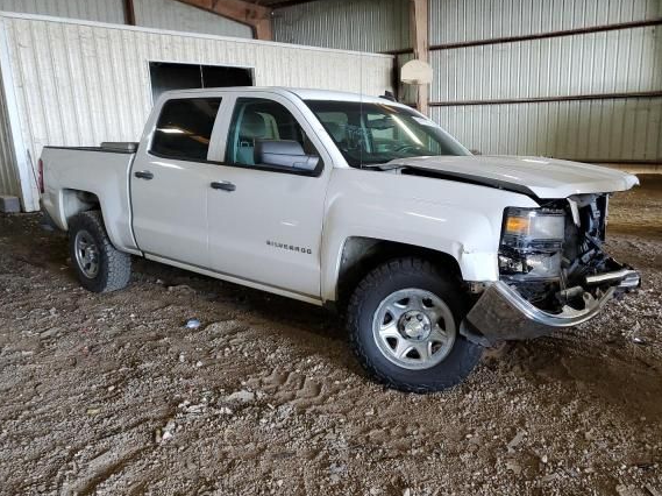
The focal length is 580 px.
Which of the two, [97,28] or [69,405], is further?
[97,28]

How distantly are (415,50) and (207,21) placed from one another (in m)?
8.01

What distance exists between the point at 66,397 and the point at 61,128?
8.84 meters

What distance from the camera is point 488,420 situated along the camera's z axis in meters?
3.25

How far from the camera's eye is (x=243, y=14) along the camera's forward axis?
70.4 ft

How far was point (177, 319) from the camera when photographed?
498 centimetres

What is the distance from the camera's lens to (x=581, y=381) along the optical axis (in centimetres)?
368

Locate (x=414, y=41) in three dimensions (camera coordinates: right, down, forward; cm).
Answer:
(248, -609, 1715)

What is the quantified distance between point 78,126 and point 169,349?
8514 millimetres

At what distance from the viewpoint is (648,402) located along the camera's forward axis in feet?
11.1

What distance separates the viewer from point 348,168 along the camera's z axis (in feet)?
12.0

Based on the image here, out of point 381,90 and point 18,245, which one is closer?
point 18,245

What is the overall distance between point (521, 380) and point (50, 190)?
191 inches

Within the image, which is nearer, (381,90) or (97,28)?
(97,28)

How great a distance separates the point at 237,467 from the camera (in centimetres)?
287

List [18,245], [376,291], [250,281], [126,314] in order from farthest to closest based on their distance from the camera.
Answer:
[18,245], [126,314], [250,281], [376,291]

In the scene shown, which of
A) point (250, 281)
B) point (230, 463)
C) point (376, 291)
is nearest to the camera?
point (230, 463)

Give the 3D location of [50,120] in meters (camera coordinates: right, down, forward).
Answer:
(-5.21, -2.37, 11.01)

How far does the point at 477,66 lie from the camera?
1687cm

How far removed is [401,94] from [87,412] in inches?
664

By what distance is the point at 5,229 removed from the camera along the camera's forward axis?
30.7 ft

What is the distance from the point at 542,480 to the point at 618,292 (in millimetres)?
1440

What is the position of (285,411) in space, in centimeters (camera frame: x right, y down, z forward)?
(-26, 96, 340)
